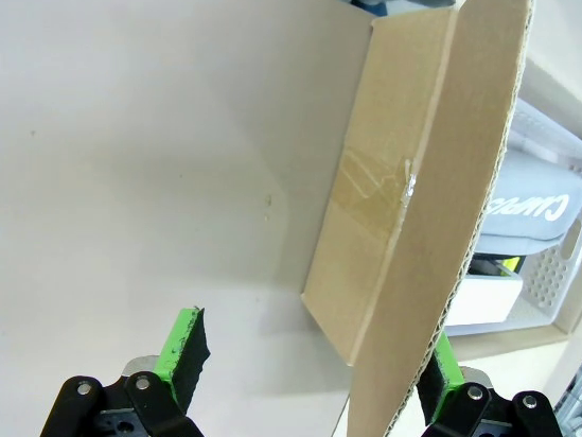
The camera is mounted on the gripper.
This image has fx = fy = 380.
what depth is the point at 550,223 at Looks like 332 mm.
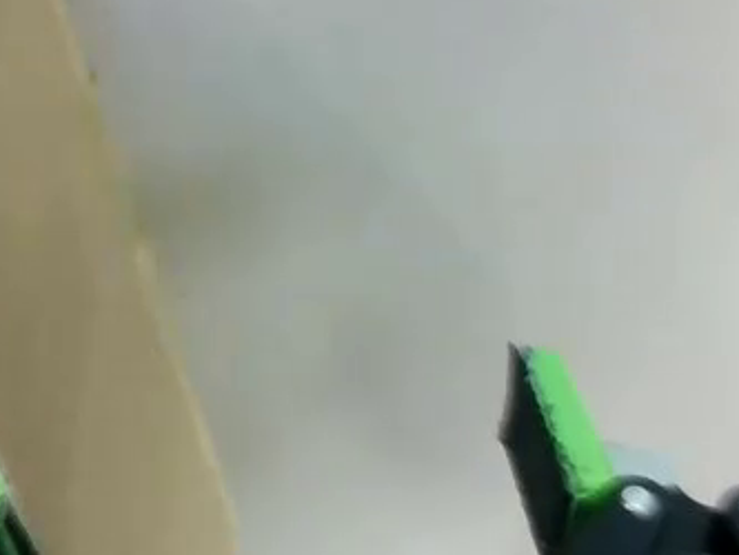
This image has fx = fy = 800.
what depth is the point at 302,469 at Looks like 367 mm.
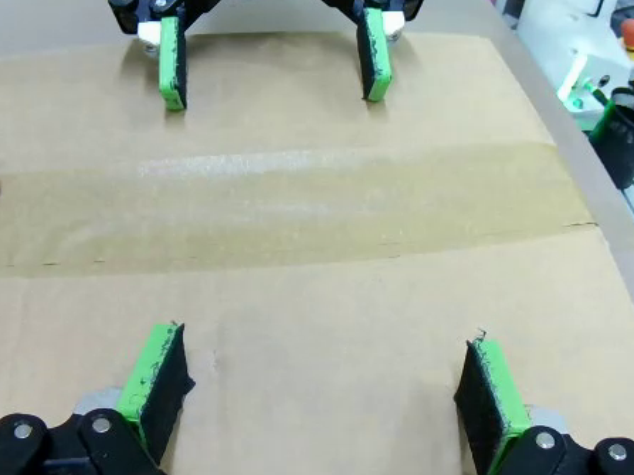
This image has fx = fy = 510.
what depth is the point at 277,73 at Looks like 235 mm.
